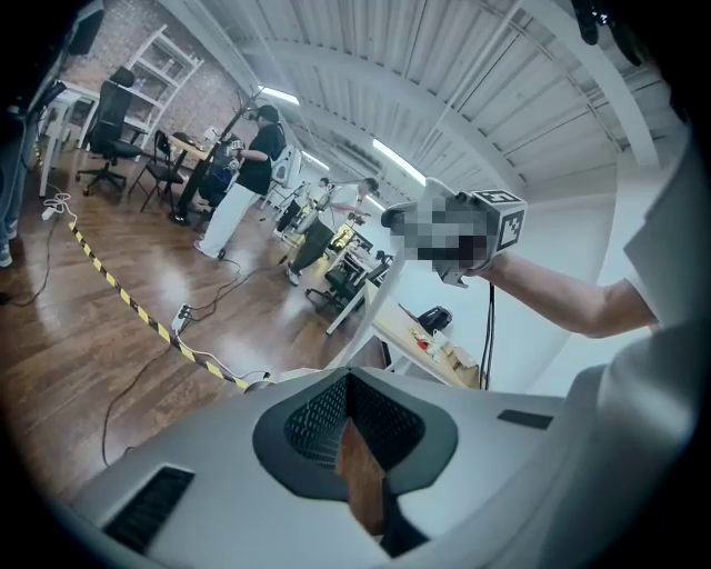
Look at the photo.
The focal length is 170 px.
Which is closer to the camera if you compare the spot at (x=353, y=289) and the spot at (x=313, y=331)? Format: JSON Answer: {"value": "spot at (x=313, y=331)"}
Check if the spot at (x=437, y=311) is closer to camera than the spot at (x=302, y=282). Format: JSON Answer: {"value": true}
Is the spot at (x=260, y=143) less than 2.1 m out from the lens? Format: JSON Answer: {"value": true}
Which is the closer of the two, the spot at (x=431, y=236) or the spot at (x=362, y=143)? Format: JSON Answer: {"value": "spot at (x=431, y=236)"}
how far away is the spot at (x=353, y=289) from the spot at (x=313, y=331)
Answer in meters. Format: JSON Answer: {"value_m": 0.75}
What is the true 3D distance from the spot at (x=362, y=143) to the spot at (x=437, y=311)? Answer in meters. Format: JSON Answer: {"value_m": 3.57}
